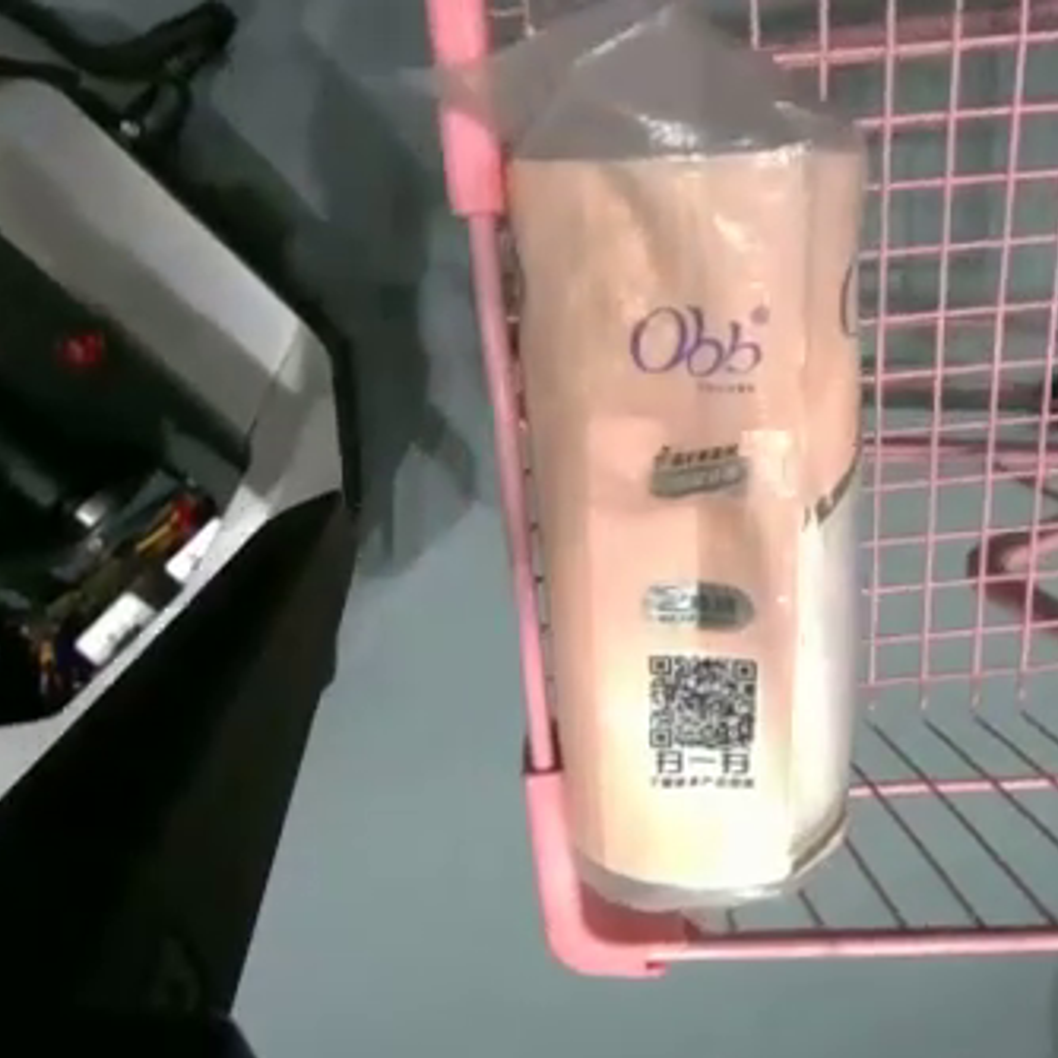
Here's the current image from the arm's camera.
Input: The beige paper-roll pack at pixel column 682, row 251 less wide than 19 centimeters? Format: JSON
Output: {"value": true}
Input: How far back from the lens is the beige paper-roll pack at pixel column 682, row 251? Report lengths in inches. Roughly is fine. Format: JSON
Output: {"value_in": 8}
